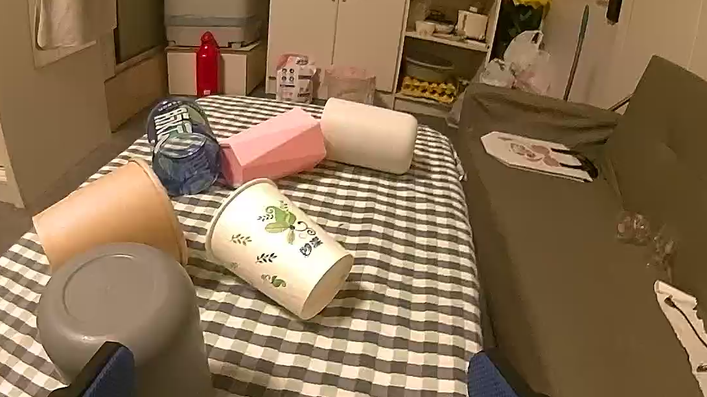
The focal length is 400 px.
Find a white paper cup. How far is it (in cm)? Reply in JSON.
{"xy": [262, 236], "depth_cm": 24.7}
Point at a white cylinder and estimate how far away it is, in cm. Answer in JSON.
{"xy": [369, 136], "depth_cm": 40.8}
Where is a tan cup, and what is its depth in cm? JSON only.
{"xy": [125, 207], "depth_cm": 23.4}
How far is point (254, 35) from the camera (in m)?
1.994
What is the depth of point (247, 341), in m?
0.246
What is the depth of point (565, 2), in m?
1.458
